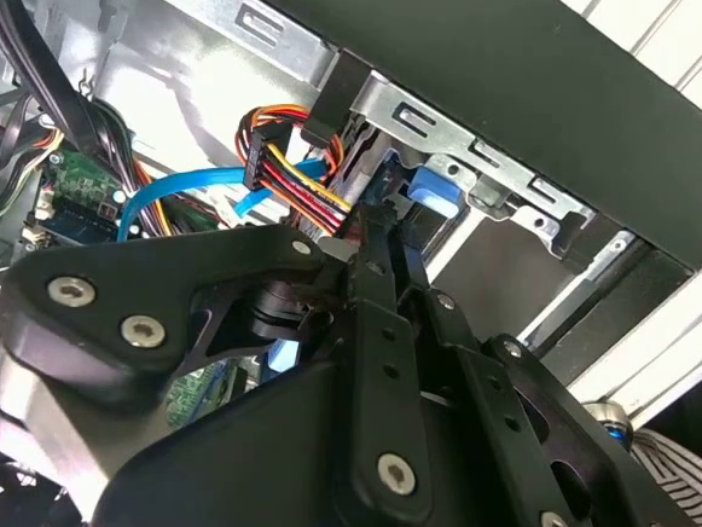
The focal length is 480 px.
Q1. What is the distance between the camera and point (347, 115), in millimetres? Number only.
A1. 134

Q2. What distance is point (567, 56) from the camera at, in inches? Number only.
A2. 4.7

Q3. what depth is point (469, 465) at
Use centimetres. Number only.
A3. 8.0

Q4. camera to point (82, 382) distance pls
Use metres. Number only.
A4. 0.066

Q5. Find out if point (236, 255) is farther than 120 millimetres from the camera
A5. no

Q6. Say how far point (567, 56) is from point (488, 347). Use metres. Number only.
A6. 0.076

